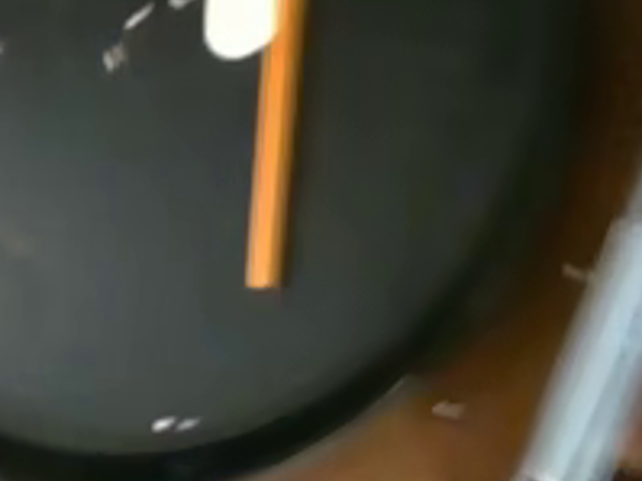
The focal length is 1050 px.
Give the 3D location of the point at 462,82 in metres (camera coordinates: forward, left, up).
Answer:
(0.355, -0.046, 0.053)

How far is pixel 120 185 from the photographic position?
15.37 inches

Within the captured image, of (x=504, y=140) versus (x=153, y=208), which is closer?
(x=504, y=140)

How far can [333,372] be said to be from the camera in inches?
14.43

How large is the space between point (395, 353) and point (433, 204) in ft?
0.17

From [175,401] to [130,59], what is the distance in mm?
129

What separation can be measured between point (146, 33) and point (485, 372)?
0.17m

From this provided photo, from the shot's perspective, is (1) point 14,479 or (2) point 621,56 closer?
(2) point 621,56

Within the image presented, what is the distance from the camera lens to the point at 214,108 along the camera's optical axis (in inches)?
14.94

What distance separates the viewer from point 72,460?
1.286 feet

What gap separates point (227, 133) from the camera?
0.38m

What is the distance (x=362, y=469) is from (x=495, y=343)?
0.207ft

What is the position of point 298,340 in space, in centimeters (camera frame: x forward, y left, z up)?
(37.0, 0.9, -3.5)

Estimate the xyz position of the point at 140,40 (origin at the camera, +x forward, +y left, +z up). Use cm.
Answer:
(38.8, 6.8, 7.5)

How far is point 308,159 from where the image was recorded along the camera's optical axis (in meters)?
0.37

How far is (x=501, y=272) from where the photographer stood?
1.154ft

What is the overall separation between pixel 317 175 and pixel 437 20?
0.216 feet

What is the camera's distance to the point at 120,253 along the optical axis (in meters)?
0.39

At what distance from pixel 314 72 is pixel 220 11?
41 mm

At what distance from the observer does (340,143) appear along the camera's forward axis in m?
0.37
